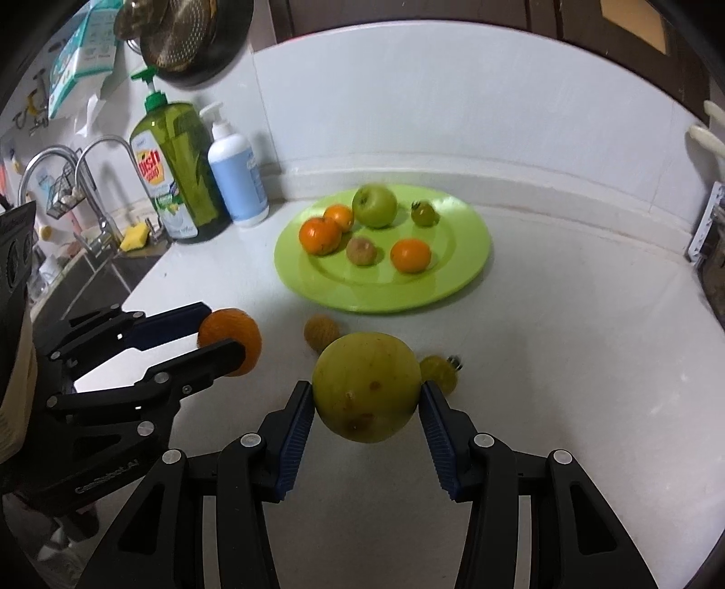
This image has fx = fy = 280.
**Question:** Perspective aside, which is smaller, the green apple or the brownish fruit seen at (361,250)?
**Answer:** The brownish fruit.

**Question:** Against the small tan fruit seen at (321,332), is the green dish-soap bottle seen at (175,172) positioned right or left in this shot?
**Answer:** Left.

**Question:** Relative to the green dish-soap bottle seen at (175,172), which way is the small dark-green fruit seen at (425,214) in the photo: right or left?
**Answer:** Right.

**Question:** Measured from the green dish-soap bottle seen at (175,172), is the small tan fruit seen at (321,332) up or down in the camera frame?
**Answer:** Down.

